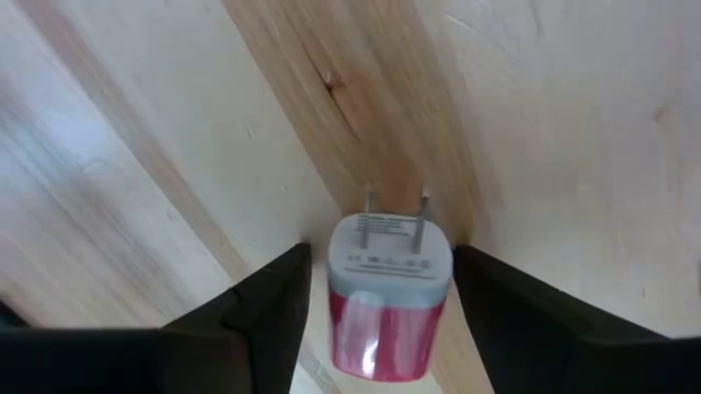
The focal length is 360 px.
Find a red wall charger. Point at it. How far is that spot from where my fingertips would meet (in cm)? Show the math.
Where the fingertips would meet: pixel (384, 258), depth: about 10.9 cm
Red wall charger: pixel (390, 301), depth: about 8.1 cm
Ahead = object depth - fingertip depth = 8.1 - 10.9 = -2.8 cm
Right of the fingertips: about -0.1 cm
Down from the fingertips: about 0.5 cm
Straight-line distance = sqrt(ahead^2 + right^2 + down^2) = sqrt((-2.8)^2 + (-0.1)^2 + 0.5^2) = 2.8 cm
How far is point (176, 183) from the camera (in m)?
0.10
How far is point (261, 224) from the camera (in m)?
0.10
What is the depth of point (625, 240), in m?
0.10
